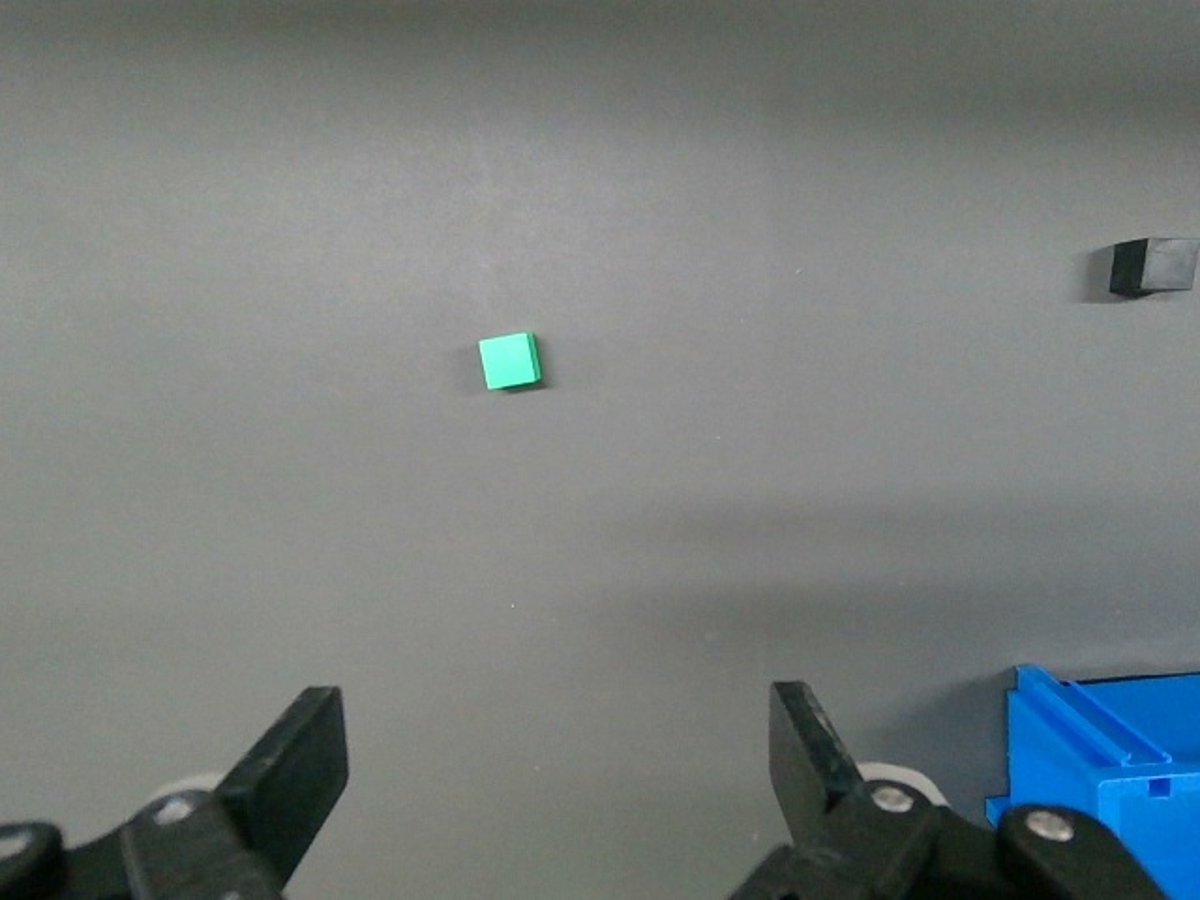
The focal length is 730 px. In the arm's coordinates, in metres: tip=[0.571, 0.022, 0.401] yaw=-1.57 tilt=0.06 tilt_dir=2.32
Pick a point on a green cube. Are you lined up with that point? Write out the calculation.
Green cube: at (510, 355)
Spot straight below the gripper: (616, 470)
Offset right in the image: about -0.074 m
Offset up in the image: about 0.090 m
Image right, in the arm's axes = (cos(yaw), sin(yaw)) = (cos(-1.57), sin(-1.57)) = (0.001, -1.000)
Image up, in the arm's axes = (-sin(yaw), cos(yaw)) = (1.000, 0.001)
Move = offset right * image right + offset up * image up = -0.074 * (0.001, -1.000) + 0.090 * (1.000, 0.001) = (0.090, 0.074) m
New position = tip + move = (0.571, 0.022) + (0.090, 0.074) = (0.661, 0.096) m
Distance to move = sqrt(0.090^2 + 0.074^2) = 0.117 m
Lined up (within 0.02 m)? 0.117 >= 0.02, so no
